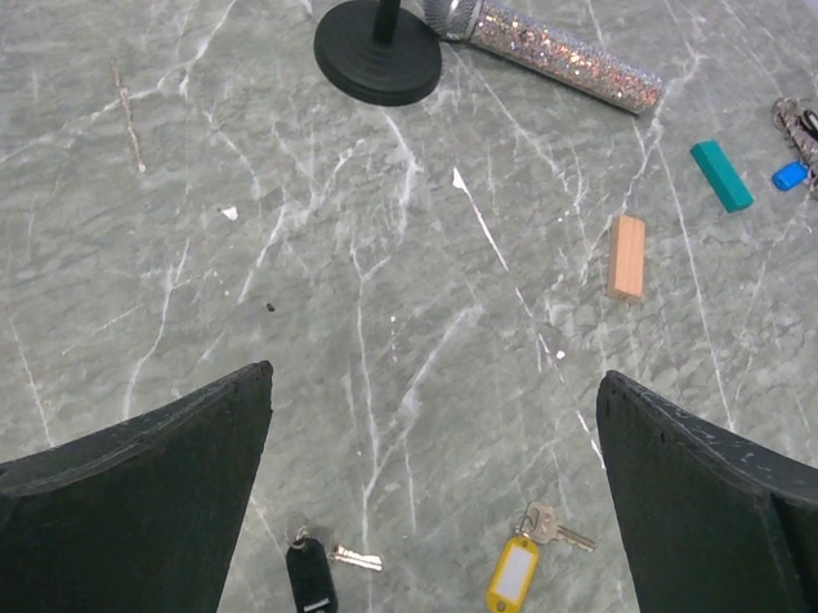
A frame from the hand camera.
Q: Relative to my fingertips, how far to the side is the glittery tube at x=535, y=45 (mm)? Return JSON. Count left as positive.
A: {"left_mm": -74}
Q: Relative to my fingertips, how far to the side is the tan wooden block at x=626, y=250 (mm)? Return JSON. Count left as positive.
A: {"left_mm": -144}
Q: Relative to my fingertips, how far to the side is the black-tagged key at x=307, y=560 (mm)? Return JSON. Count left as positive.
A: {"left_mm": 79}
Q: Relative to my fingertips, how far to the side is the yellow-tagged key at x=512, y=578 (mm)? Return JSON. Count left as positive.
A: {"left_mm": -40}
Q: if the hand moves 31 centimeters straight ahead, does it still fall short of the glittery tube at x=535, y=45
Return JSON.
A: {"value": true}
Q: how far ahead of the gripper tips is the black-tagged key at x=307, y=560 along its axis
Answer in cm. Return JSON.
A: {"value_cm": 0.8}
